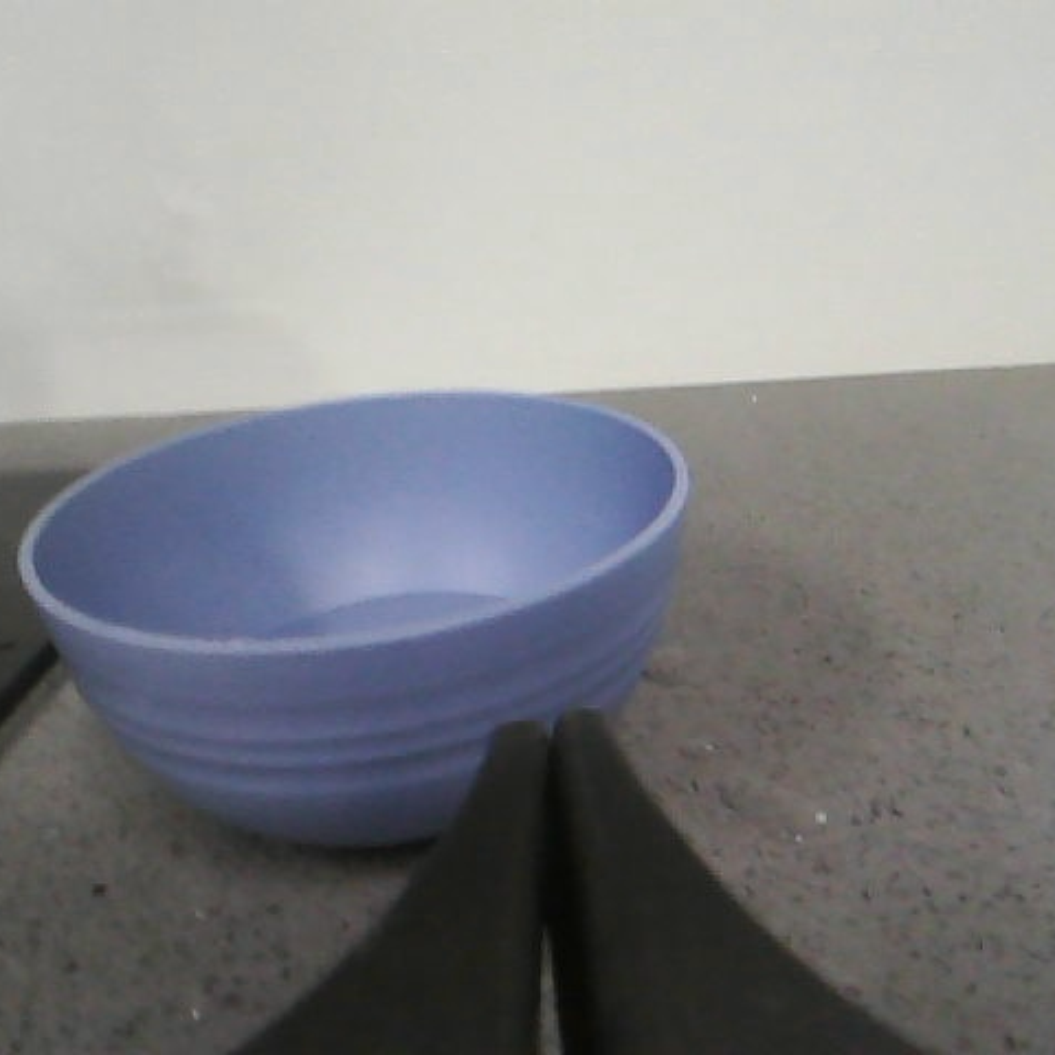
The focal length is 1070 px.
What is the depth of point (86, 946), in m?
0.223
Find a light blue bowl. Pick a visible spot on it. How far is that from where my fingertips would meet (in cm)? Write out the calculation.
Where the fingertips would meet: at (562, 797), depth ≈ 11.7 cm
Light blue bowl: at (306, 603), depth ≈ 31.7 cm
Forward = object depth − fingertip depth = 31.7 − 11.7 = 20.0 cm
Right of the fingertips ≈ -7.4 cm
Down from the fingertips ≈ -0.3 cm
Total distance = √(forward² + right² + down²) = √(20.0² + (-7.4)² + (-0.3)²) = 21.3 cm
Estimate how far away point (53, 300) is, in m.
0.557
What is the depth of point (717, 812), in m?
0.248
